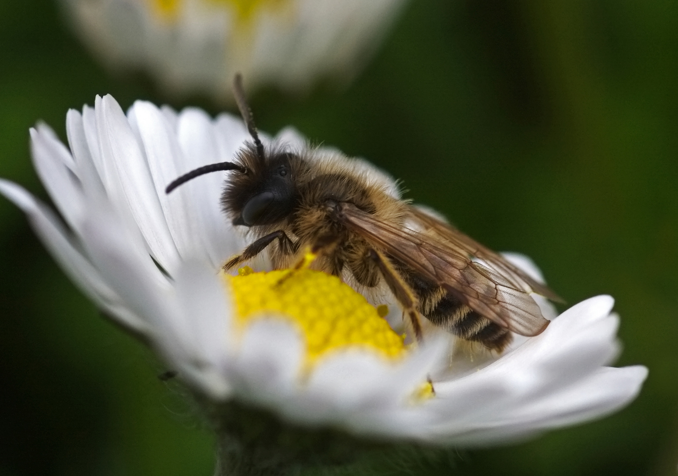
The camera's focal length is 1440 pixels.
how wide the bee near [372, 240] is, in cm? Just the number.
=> 0.3
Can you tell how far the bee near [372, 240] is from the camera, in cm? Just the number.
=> 4.3
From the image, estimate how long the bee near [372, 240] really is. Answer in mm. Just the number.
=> 12
